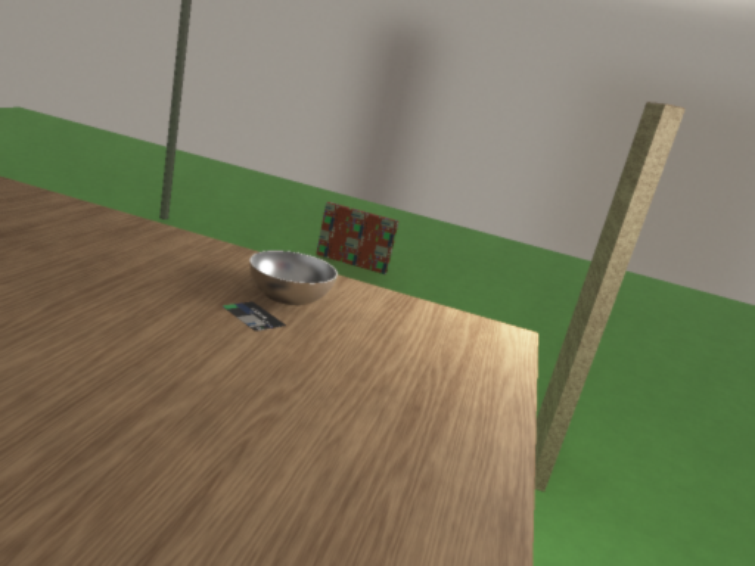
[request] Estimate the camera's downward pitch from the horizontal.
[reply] 19 degrees
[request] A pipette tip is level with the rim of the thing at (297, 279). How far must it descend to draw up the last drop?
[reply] 4.4 cm
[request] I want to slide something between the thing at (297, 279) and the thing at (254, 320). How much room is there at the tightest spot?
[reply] 2.3 cm
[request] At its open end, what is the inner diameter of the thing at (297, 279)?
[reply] 13.4 cm
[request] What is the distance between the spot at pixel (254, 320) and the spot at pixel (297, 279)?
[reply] 17.7 cm
